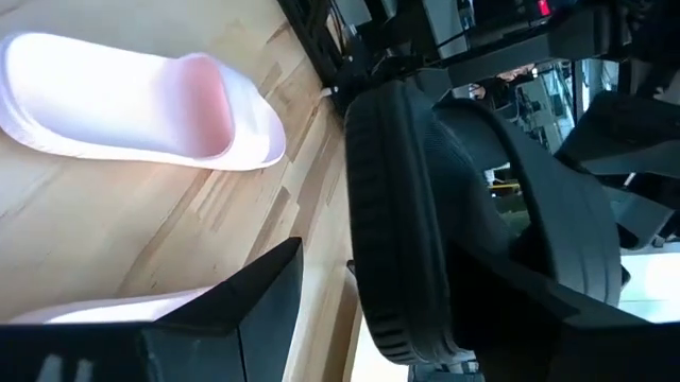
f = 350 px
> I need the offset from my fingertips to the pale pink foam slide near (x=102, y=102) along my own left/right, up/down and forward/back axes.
0.188 m left, 0.030 m up, 0.157 m forward
